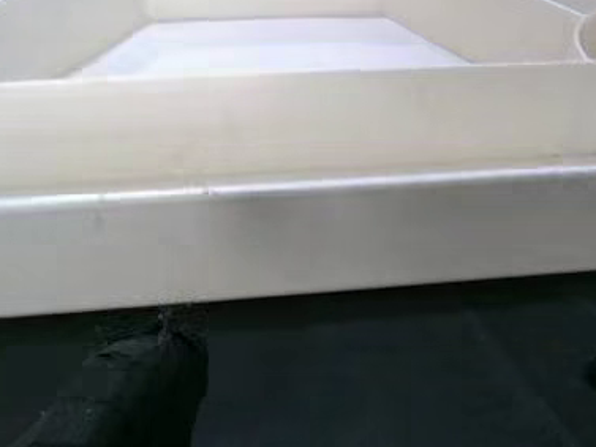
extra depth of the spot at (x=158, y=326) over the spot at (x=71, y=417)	36 millimeters
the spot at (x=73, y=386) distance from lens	72 millimeters
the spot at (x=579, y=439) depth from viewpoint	81 millimeters
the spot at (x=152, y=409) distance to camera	74 millimeters
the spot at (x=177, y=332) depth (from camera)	99 millimeters
